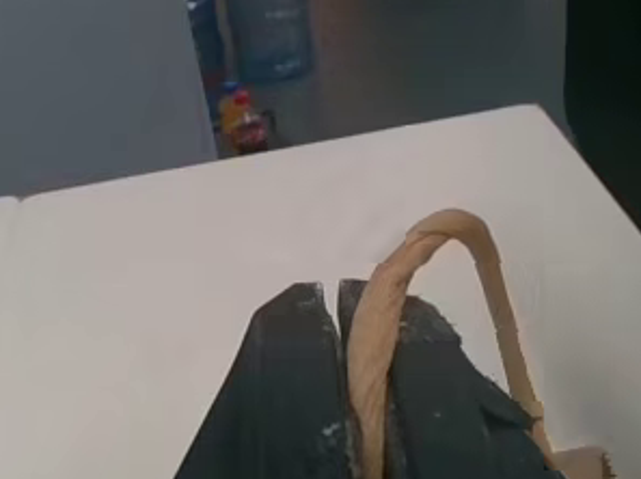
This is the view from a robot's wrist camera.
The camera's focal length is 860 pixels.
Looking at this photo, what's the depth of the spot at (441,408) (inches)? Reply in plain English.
The estimated depth of the spot at (441,408) from the camera is 2.7 inches.
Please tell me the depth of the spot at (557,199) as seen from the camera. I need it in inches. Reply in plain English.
By my estimate, the spot at (557,199) is 21.1 inches from the camera.
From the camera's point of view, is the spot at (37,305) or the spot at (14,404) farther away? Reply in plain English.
Comparing the spot at (14,404) with the spot at (37,305), the object at greater depth is the spot at (37,305).
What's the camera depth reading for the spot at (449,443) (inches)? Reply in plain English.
The spot at (449,443) is at a depth of 2.6 inches.
